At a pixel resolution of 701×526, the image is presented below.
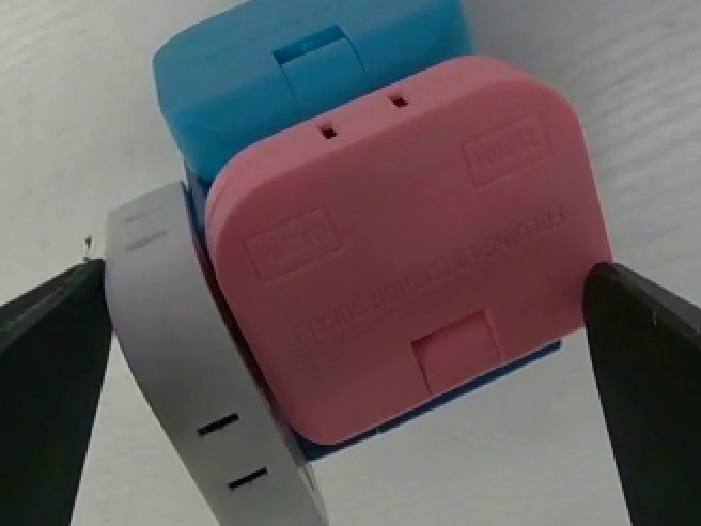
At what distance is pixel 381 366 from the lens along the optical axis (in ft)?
0.478

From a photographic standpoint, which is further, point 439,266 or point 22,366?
point 439,266

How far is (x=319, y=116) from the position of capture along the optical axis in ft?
0.459

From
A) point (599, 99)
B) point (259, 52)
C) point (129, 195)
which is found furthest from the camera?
point (129, 195)

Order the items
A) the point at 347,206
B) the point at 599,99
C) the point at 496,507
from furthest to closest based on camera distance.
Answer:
the point at 496,507 > the point at 599,99 > the point at 347,206

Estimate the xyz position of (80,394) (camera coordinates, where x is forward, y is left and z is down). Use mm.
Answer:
(134, 42, 20)

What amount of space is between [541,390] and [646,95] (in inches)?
3.46

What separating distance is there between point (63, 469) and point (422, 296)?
0.062 meters

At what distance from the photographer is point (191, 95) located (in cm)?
15.3

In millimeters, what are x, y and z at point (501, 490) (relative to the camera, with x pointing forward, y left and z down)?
(257, -45, 67)

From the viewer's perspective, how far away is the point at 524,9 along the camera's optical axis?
20.2cm

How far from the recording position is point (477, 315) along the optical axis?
14.6cm

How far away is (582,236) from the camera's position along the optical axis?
144 mm

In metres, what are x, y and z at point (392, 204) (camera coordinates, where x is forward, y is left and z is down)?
(0.134, -0.007, -0.010)

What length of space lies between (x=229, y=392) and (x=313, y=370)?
0.014m

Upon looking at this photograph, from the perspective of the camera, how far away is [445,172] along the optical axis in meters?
0.134

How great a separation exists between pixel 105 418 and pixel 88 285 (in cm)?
13.6

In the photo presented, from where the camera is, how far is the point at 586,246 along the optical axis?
14.5 cm

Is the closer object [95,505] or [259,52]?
[259,52]

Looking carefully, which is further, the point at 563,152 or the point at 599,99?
the point at 599,99

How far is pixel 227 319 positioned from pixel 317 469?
5.24 inches

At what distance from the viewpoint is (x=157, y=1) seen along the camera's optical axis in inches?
8.27

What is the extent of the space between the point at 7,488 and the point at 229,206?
50 mm
